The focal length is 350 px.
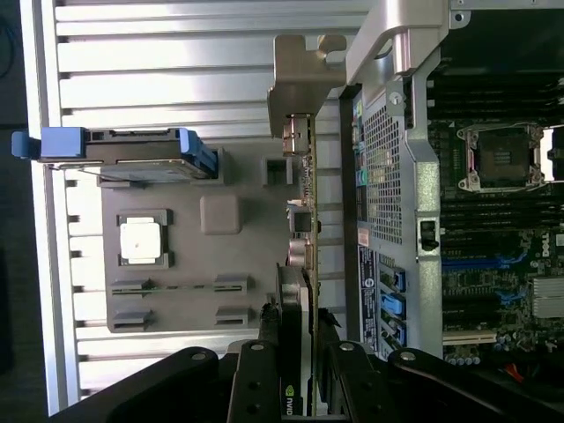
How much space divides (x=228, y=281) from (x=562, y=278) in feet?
1.220

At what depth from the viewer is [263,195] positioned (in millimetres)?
392

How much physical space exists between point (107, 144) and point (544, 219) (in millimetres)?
443

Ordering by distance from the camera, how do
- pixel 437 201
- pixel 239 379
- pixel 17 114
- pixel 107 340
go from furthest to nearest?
pixel 17 114 → pixel 107 340 → pixel 437 201 → pixel 239 379

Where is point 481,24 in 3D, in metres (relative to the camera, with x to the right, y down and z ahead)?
(0.147, -0.141, 0.252)

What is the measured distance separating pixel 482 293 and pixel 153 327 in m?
0.371

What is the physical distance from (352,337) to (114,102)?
1.237ft

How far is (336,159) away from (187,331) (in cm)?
26.0

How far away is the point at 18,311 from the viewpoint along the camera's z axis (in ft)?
4.574

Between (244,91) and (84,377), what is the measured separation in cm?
37.8

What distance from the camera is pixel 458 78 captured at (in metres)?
0.377

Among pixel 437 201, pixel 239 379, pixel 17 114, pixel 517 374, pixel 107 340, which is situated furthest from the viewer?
pixel 17 114

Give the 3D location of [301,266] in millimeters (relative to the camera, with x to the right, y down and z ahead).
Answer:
(9, 22, 152)

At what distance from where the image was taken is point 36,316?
4.571 ft

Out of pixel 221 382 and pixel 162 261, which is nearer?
pixel 221 382

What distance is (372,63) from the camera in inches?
11.26

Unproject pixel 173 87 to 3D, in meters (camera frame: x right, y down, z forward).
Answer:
(-0.122, -0.145, 0.390)

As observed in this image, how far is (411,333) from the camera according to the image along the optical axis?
0.244m

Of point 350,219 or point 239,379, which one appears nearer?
point 239,379

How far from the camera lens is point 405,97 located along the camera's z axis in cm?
24.6

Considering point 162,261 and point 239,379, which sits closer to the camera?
point 239,379

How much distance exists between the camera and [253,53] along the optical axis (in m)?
0.391

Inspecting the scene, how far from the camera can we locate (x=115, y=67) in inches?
15.29
